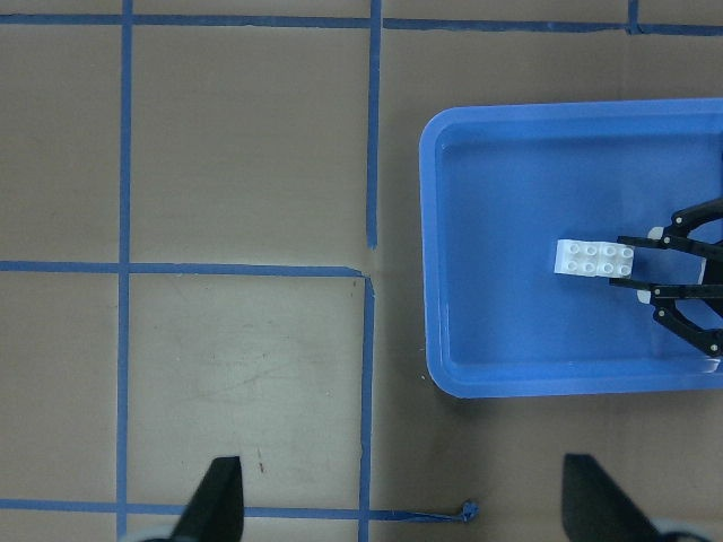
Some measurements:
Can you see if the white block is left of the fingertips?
No
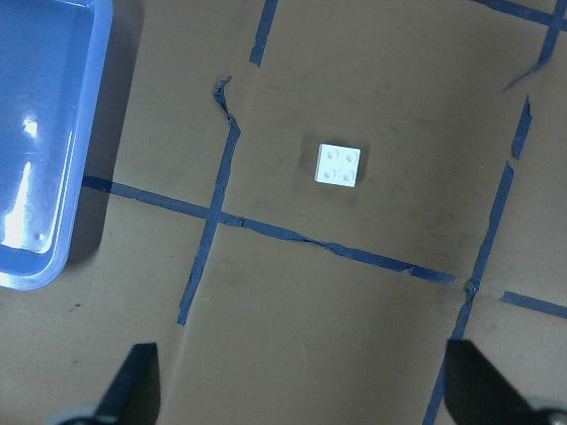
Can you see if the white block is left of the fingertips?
No
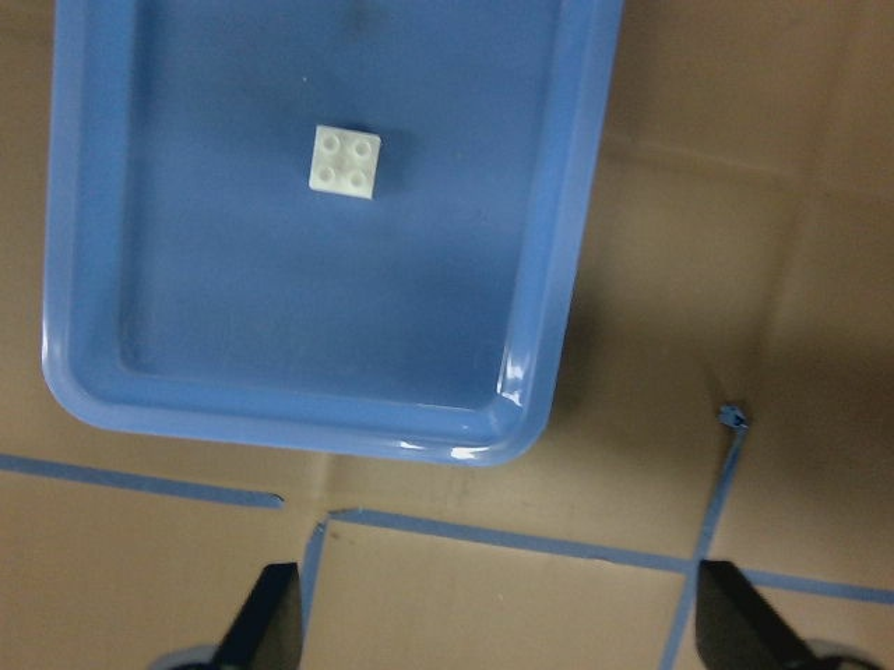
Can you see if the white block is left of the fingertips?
Yes
